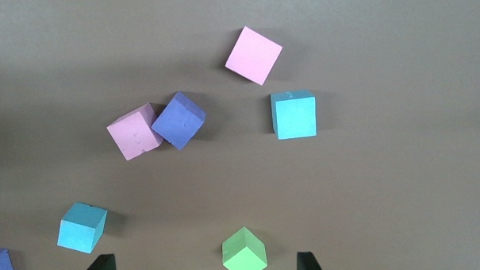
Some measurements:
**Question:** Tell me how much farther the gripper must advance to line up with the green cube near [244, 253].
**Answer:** 0.371 metres

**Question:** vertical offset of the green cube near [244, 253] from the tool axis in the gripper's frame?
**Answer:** down: 0.181 metres

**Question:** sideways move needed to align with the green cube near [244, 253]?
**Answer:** right: 0.045 metres

